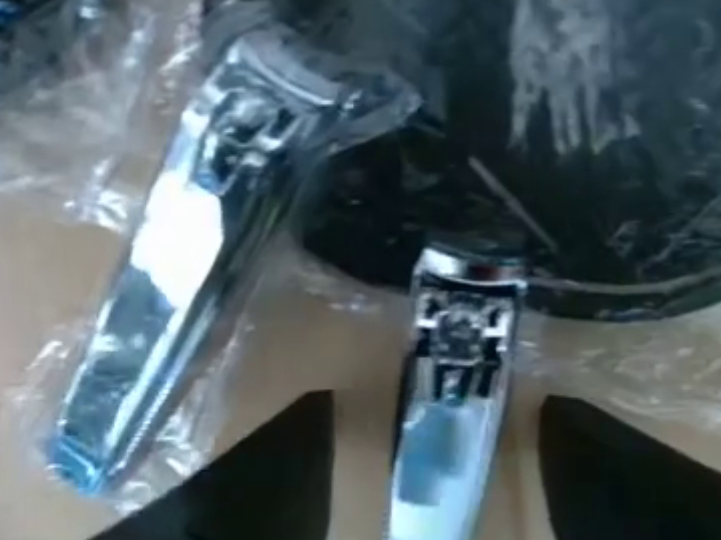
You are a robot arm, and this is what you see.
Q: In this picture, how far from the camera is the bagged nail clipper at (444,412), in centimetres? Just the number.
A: 7.6
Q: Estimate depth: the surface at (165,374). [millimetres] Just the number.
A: 79
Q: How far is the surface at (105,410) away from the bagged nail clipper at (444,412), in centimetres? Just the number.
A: 4.2
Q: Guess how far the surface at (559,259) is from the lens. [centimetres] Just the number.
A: 7.6
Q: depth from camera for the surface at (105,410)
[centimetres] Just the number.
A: 8.0
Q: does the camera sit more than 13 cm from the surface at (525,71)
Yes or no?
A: no
